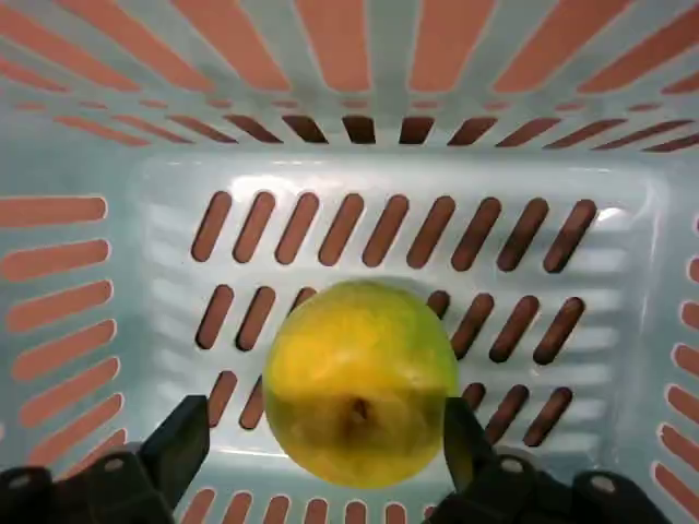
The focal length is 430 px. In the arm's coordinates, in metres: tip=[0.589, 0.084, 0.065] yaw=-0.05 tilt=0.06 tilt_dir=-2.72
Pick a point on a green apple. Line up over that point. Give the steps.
Green apple: at (360, 383)
Where the gripper would land: (329, 405)
Error right in the picture ~ 0.011 m
Error up in the picture ~ 0.011 m
Picture right, in the arm's axes = (cos(yaw), sin(yaw)) = (cos(-0.05), sin(-0.05)) = (0.999, -0.050)
Picture up, in the arm's axes = (-sin(yaw), cos(yaw)) = (0.050, 0.999)
Move = error right * picture right + error up * picture up = 0.011 * (0.999, -0.050) + 0.011 * (0.050, 0.999) = (0.012, 0.010) m
Goal = tip + move = (0.589, 0.084) + (0.012, 0.010) = (0.601, 0.094) m
Distance to move = sqrt(0.012**2 + 0.010**2) = 0.016 m
Lined up before the move (within 0.02 m)? 0.016 < 0.02, so yes
